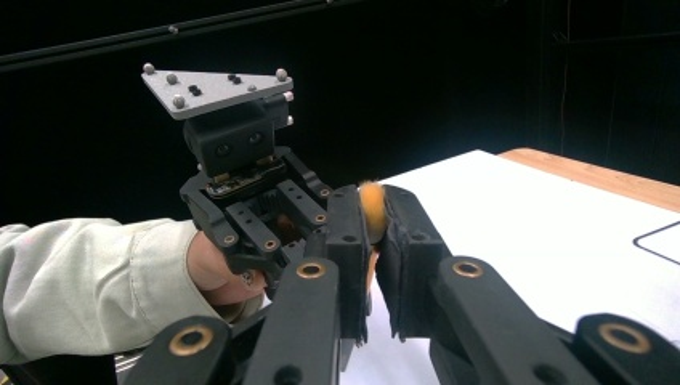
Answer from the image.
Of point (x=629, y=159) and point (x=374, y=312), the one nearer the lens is point (x=374, y=312).
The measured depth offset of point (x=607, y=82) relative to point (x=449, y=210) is 0.788 m.
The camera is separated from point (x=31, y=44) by 0.888 m.
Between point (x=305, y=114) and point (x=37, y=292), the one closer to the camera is point (x=37, y=292).
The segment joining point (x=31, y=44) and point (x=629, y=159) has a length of 1.980 m.
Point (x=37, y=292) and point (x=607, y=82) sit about 1.637 m from each other.
